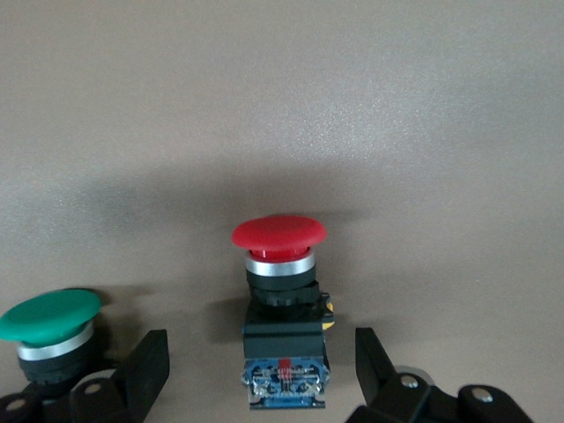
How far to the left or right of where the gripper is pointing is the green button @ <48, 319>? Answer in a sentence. With respect to the gripper tips, the lateral displacement of the green button @ <48, 319> is 9.2 centimeters left.
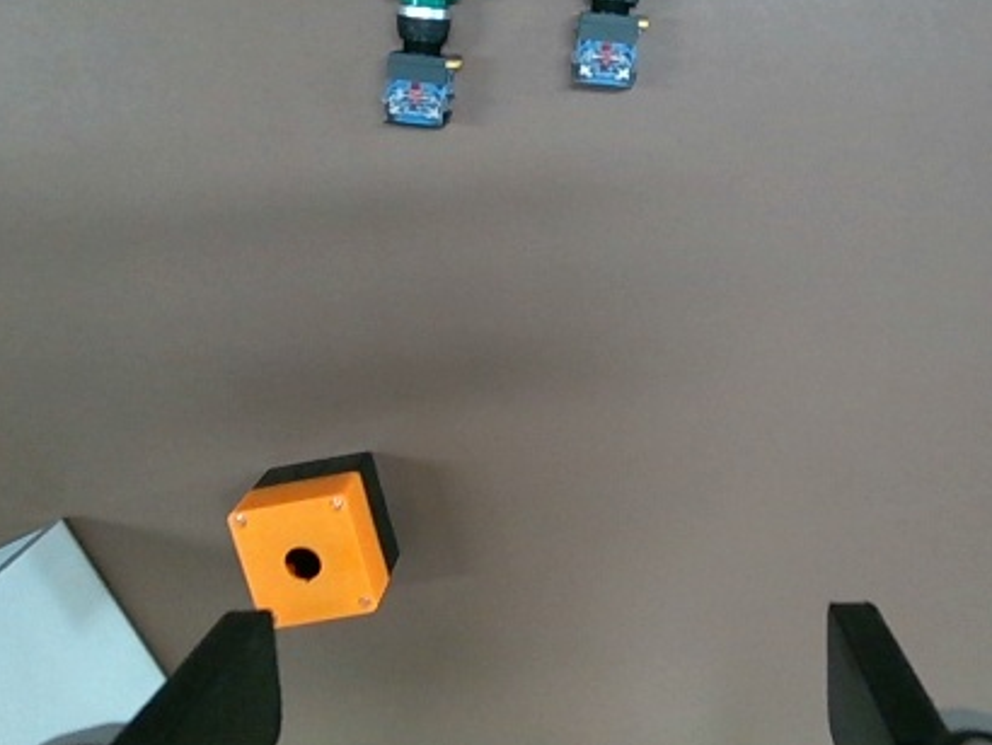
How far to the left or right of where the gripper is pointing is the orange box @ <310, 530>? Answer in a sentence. With respect to the gripper tips, the lateral displacement of the orange box @ <310, 530> is 16.5 centimeters left.
